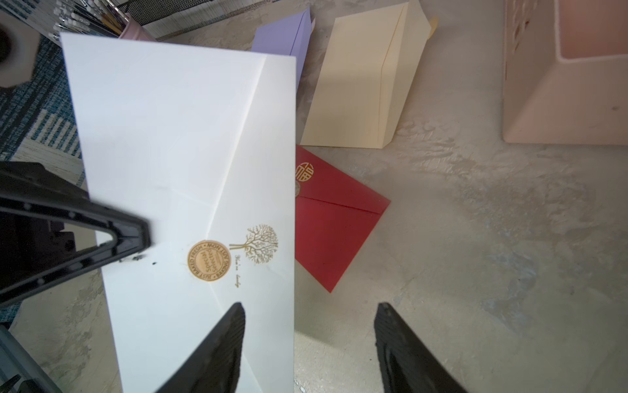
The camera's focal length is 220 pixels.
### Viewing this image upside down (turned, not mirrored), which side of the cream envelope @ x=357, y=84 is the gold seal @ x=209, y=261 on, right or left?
Right.

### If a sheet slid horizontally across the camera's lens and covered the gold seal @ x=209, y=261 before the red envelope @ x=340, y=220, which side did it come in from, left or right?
Left.

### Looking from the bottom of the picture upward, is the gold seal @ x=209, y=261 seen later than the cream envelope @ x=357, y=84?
No.

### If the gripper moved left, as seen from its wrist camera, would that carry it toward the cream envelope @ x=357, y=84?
No.

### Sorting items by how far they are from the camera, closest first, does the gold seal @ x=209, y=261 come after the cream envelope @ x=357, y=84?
No.

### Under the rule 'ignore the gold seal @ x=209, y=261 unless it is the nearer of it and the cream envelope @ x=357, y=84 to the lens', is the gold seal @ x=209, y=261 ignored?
No.

